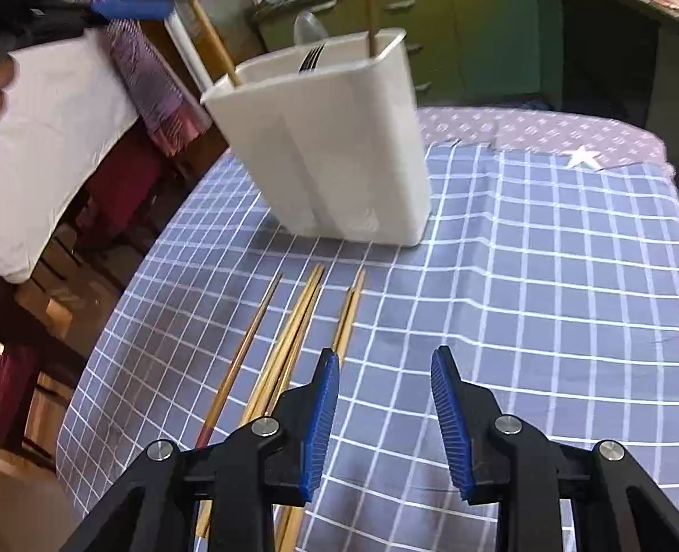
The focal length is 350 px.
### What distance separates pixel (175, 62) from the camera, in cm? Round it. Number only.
98

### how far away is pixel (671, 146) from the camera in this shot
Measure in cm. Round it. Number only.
52

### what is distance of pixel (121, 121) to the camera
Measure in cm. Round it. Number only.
103

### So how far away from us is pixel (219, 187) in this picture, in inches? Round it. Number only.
18

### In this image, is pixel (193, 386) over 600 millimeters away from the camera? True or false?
False

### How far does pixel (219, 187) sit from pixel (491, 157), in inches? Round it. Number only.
14

